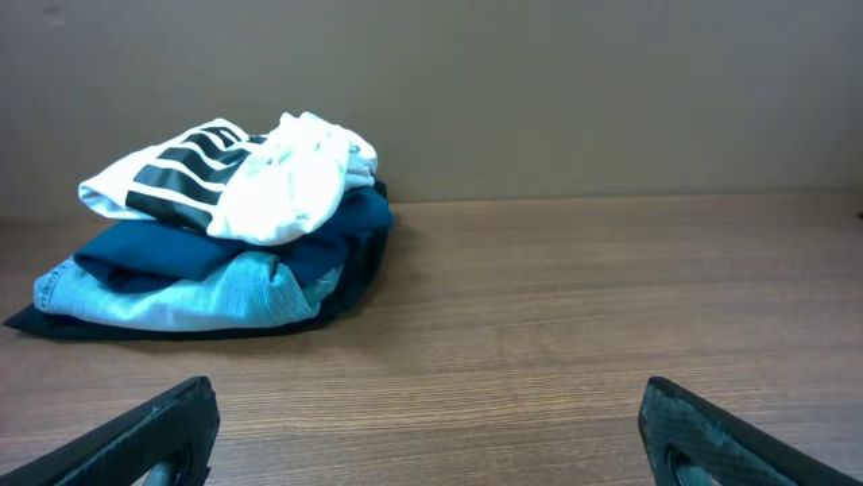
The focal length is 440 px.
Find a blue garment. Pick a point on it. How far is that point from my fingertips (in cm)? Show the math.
Where the fingertips would meet: at (428, 399), depth ≈ 9.5 cm
Blue garment: at (144, 254), depth ≈ 34.5 cm
Forward = object depth − fingertip depth = 34.5 − 9.5 = 25.0 cm
Right of the fingertips ≈ -22.8 cm
Down from the fingertips ≈ -2.6 cm
Total distance = √(forward² + right² + down²) = √(25.0² + (-22.8)² + (-2.6)²) = 33.9 cm
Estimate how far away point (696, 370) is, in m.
0.342
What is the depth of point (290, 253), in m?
0.346
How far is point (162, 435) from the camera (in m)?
0.076
